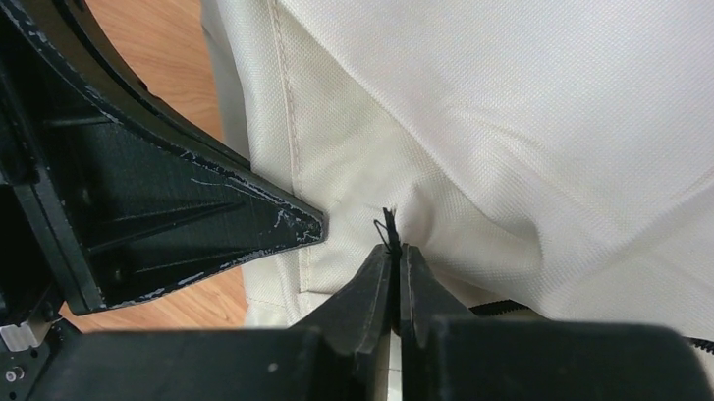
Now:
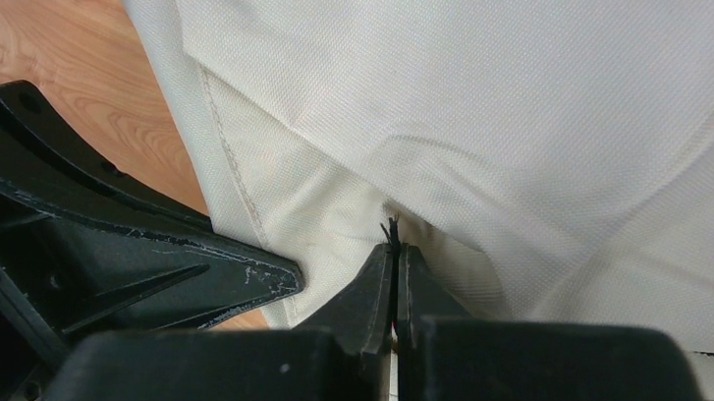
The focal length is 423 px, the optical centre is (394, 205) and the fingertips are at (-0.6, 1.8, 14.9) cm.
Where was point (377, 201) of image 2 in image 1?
[422, 167]
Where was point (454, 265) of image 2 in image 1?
[486, 243]
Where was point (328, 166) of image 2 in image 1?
[383, 123]
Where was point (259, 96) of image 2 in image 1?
[328, 41]
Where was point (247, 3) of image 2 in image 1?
out of view
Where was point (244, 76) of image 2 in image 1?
[315, 15]
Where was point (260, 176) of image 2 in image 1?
[314, 122]
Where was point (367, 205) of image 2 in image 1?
[411, 169]
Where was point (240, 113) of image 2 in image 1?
[306, 57]
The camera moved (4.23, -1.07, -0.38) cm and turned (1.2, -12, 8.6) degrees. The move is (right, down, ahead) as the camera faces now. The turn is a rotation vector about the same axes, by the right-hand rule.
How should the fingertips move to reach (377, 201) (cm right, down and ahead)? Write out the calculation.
In image 1: (422, 167)
Lens distortion: small
With the camera's turn undone = (422, 167) rotated by (-1.2, 12, -8.6) degrees = (507, 164)
Disparity in x = 507 - 377 = 130 px
Pixels from centre = 507 - 394 = 113 px
Depth = (focal length * move right - pixels from centre * move ahead) / disparity = (423 * 4.23 - 113 * (-0.38)) / 130 = (1789.29 - (-42.94)) / 130 = 1832.23 / 130 = 14.1 cm
Right of the camera = (x - centre x) * depth / focal length = (377 - 394) * 14.1 / 423 = -0.6 cm
Down from the camera = (y - centre y) * depth / focal length = (201 - 205) * 14.1 / 423 = -0.1 cm
From the fingertips = (right, down, depth) - fingertips = (-0.6, -0.1, 14.1) - (-0.6, 1.8, 14.9) = (0.0, -1.9, -0.8) cm
Would the fingertips close on that exact spot? no
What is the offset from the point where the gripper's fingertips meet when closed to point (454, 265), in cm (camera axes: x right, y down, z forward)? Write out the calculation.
In image 1: (486, 243)
Lens distortion: small
With the camera's turn undone = (486, 243) rotated by (-1.2, 12, -8.6) degrees = (591, 233)
Disparity in x = 591 - 454 = 137 px
Pixels from centre = 591 - 394 = 197 px
Depth = (focal length * move right - pixels from centre * move ahead) / disparity = (423 * 4.23 - 197 * (-0.38)) / 137 = (1789.29 - (-74.86)) / 137 = 1864.15 / 137 = 13.6 cm
Right of the camera = (x - centre x) * depth / focal length = (454 - 394) * 13.6 / 423 = 1.9 cm
Down from the camera = (y - centre y) * depth / focal length = (265 - 205) * 13.6 / 423 = 1.9 cm
From the fingertips = (right, down, depth) - fingertips = (1.9, 1.9, 13.6) - (-0.6, 1.8, 14.9) = (2.5, 0.1, -1.3) cm
Would the fingertips close on that exact spot? maybe
